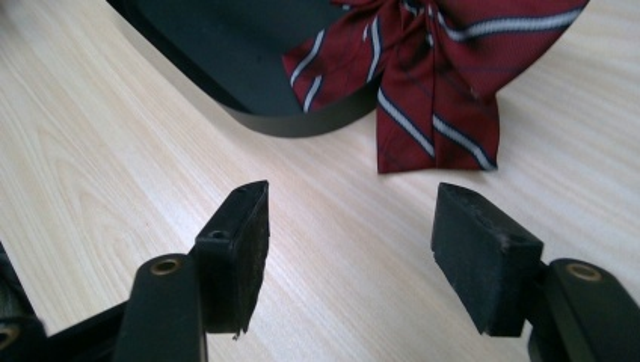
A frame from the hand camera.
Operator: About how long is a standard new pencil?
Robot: A standard new pencil is about 19 centimetres long.
Operator: What's the distance from my viewpoint to the bow at pixel x=429, y=68? Measure in mm. Format: JSON
Robot: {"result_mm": 159}
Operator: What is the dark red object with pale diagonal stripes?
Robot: A fabric bow.
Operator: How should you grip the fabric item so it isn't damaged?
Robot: Gently, by its thick middle.
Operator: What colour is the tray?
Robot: The tray is black.
